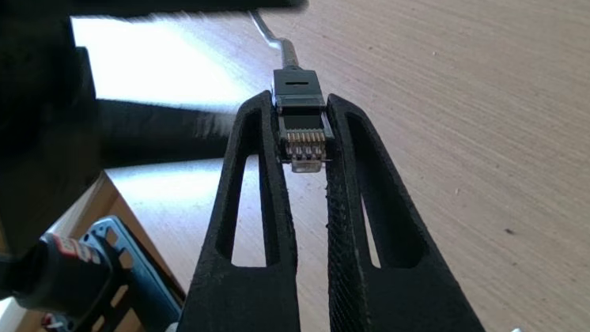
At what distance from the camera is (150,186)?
62.7 cm

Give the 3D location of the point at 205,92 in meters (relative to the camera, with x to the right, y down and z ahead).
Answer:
(-0.106, -0.087, 0.591)

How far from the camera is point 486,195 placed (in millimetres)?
349

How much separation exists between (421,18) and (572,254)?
21.0cm

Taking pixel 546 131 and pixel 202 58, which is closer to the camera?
pixel 546 131

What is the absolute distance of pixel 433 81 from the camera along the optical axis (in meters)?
0.396

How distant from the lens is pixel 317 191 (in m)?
0.435

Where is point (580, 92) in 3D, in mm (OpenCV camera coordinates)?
(179, -46, 329)

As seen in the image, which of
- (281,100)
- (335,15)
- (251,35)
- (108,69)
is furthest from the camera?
(108,69)

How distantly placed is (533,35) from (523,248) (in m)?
0.145

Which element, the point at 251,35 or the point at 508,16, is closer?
the point at 508,16

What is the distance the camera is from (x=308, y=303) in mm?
405

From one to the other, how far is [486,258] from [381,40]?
0.199m

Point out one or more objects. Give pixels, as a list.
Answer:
- ethernet cable (300, 138)

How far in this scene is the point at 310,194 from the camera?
44.0 centimetres

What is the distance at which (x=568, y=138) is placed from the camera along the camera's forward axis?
32.8 cm

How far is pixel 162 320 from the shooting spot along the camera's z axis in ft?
1.827

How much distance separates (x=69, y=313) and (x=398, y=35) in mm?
498
